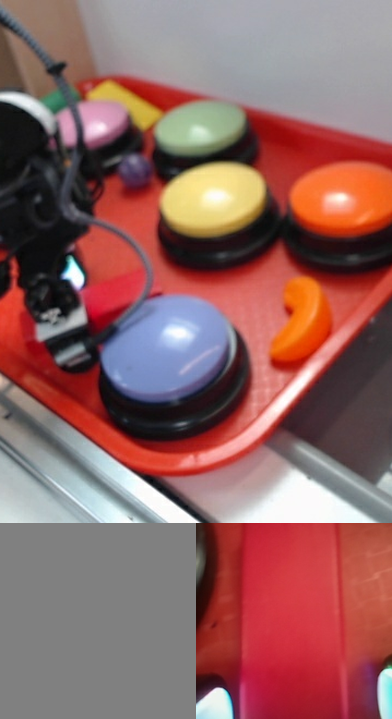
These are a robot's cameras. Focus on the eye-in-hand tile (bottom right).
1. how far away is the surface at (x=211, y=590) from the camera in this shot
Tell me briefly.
The estimated depth of the surface at (x=211, y=590) from the camera is 2.6 inches.
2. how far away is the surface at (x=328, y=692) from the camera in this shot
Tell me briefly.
The estimated depth of the surface at (x=328, y=692) from the camera is 2.0 inches.
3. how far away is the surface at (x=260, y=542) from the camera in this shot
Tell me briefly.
The estimated depth of the surface at (x=260, y=542) from the camera is 2.2 inches.
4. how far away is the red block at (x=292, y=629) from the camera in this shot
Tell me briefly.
The estimated depth of the red block at (x=292, y=629) from the camera is 2.1 inches.
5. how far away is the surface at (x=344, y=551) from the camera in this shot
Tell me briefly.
The estimated depth of the surface at (x=344, y=551) from the camera is 2.5 inches.
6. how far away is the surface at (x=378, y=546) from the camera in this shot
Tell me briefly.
The estimated depth of the surface at (x=378, y=546) from the camera is 2.5 inches.
